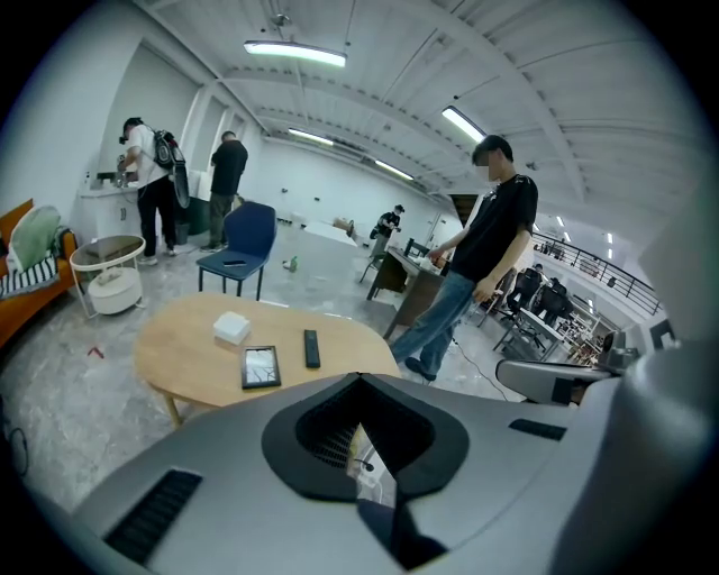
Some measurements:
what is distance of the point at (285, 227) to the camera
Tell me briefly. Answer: About 4.73 m.
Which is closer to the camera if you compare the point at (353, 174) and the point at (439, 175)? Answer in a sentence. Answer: That would be the point at (439, 175).
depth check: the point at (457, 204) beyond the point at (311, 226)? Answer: Yes.
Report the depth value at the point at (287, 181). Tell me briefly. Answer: About 4.40 m from the camera.
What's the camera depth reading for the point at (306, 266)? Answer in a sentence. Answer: It's roughly 2.23 m from the lens.
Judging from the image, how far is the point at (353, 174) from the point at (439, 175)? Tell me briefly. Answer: About 2.50 m, straight-line.
